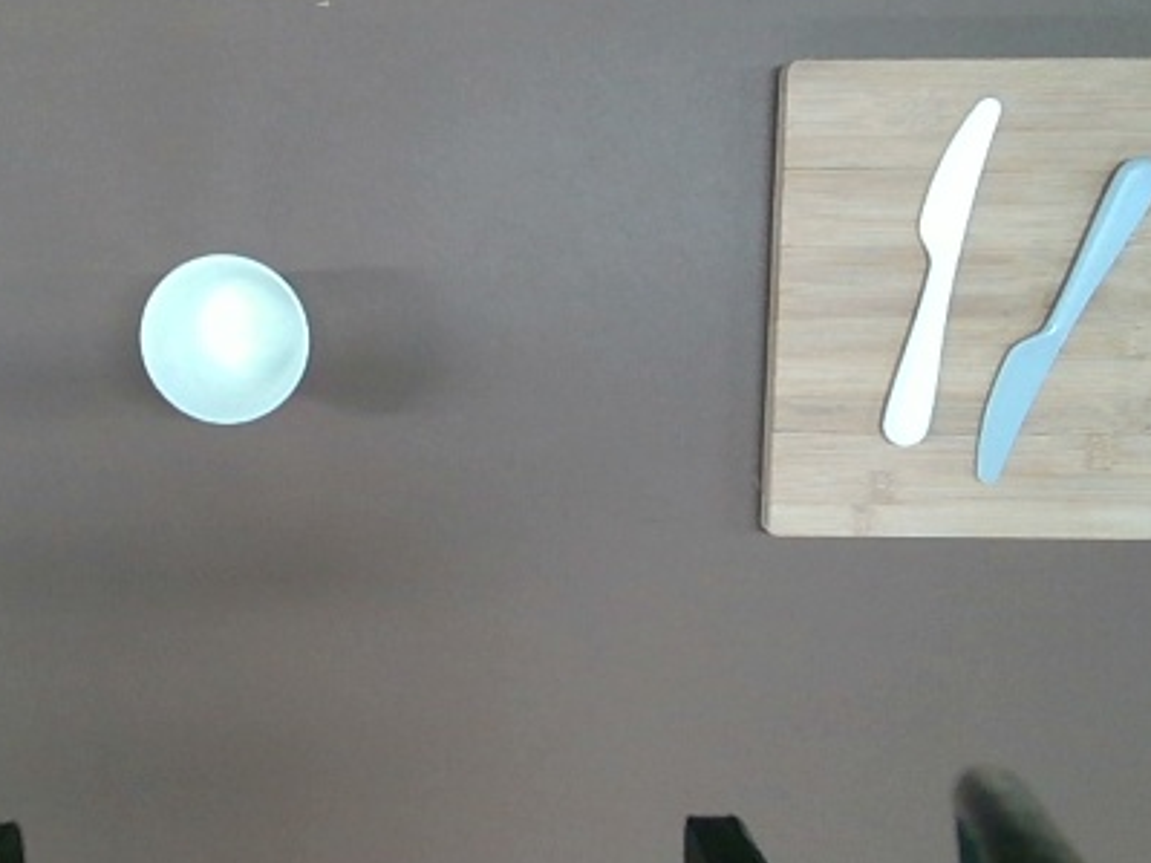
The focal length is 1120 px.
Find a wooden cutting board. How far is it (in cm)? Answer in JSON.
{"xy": [1143, 440], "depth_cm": 56.3}
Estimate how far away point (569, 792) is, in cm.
61.2
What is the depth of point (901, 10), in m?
0.547
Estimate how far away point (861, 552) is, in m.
0.587
